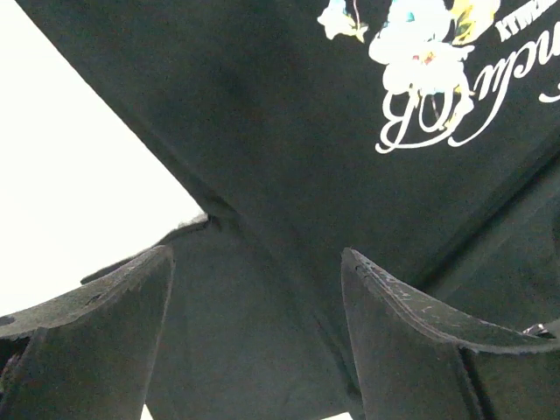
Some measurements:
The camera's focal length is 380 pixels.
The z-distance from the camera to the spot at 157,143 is 23.4 cm.
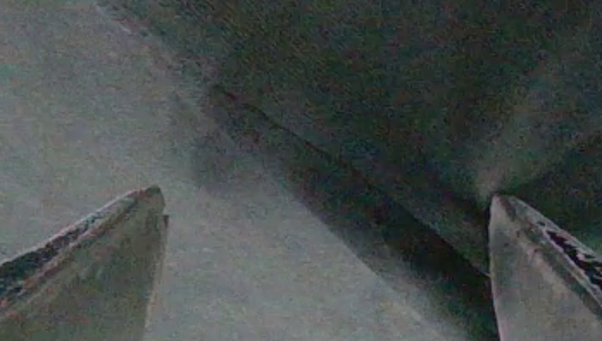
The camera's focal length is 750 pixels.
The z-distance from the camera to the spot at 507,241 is 12.7 cm.
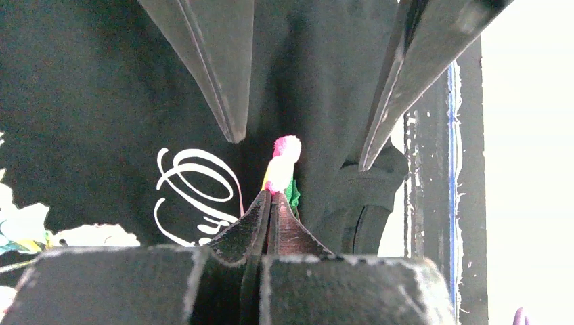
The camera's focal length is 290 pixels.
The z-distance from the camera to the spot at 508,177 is 34.5 cm.
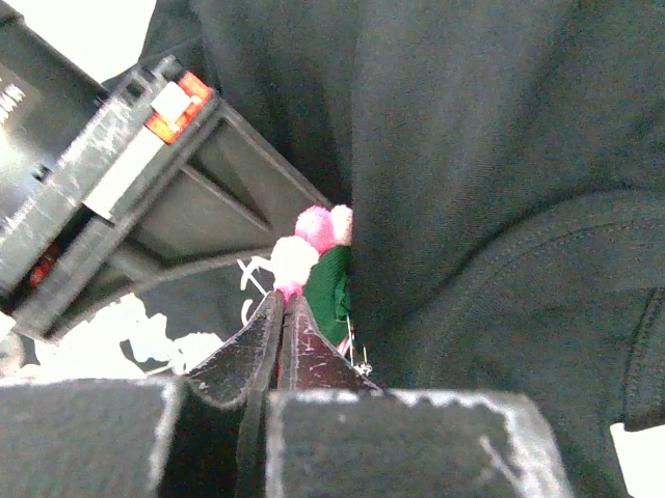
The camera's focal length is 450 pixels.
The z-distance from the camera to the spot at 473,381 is 17.8 cm.
